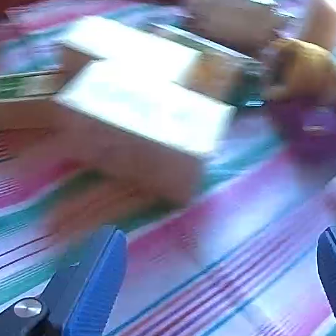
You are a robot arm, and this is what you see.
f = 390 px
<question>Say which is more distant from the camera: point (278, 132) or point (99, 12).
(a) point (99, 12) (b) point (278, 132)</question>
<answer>a</answer>
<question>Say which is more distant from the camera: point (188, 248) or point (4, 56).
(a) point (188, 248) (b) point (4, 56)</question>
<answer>b</answer>
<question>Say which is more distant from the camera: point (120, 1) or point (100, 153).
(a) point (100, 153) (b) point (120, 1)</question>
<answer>b</answer>
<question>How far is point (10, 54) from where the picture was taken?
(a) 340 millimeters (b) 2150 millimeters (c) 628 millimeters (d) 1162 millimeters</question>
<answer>a</answer>
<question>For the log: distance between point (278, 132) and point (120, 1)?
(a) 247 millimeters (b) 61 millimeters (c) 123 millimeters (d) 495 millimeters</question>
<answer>a</answer>
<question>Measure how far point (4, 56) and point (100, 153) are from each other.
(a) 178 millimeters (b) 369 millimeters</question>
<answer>a</answer>
